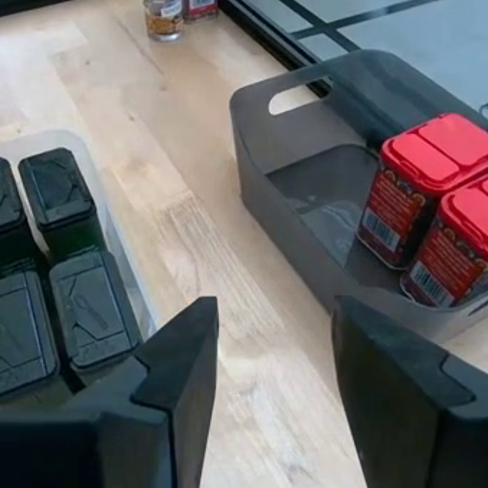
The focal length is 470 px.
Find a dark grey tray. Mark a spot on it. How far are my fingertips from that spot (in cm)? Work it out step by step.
Where the fingertips would meet: at (273, 312), depth ≈ 10.9 cm
Dark grey tray: at (305, 159), depth ≈ 39.0 cm
Forward = object depth - fingertip depth = 39.0 - 10.9 = 28.1 cm
Right of the fingertips ≈ 5.4 cm
Down from the fingertips ≈ -8.0 cm
Total distance = √(forward² + right² + down²) = √(28.1² + 5.4² + (-8.0)²) = 29.7 cm
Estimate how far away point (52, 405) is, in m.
0.194
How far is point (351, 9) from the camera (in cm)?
241.9
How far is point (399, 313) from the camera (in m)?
0.230
